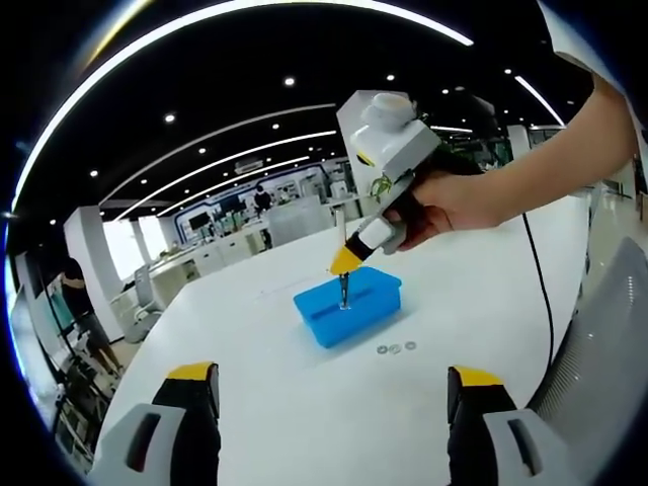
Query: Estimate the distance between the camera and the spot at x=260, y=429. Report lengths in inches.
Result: 7.6 inches
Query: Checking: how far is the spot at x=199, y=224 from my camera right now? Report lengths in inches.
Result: 157.8 inches
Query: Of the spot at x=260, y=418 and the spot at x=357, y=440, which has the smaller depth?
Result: the spot at x=357, y=440
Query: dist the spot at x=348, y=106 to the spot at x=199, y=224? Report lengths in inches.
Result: 152.3 inches
